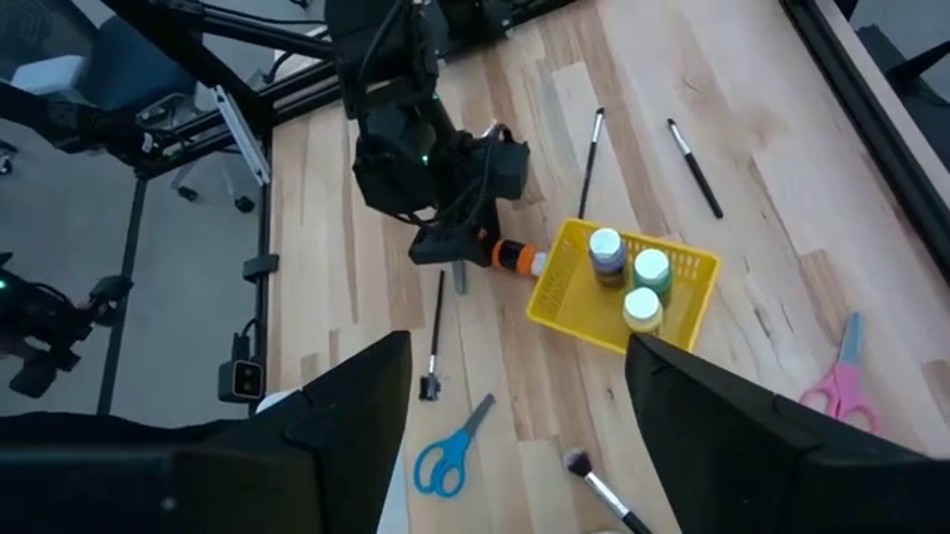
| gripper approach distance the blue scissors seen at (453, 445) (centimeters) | 31 |
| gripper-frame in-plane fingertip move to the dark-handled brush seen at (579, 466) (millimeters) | right 88, down 280 |
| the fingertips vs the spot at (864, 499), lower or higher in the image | higher |
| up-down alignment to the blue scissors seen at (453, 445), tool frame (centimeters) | down 30 |
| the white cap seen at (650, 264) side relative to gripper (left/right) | right |
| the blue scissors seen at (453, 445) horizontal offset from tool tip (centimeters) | left 3 |
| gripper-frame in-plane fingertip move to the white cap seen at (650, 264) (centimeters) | right 14, down 8 |
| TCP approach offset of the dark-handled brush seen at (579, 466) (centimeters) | 26 |
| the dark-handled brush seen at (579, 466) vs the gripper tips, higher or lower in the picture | lower |
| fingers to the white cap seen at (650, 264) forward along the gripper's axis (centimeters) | 28 |
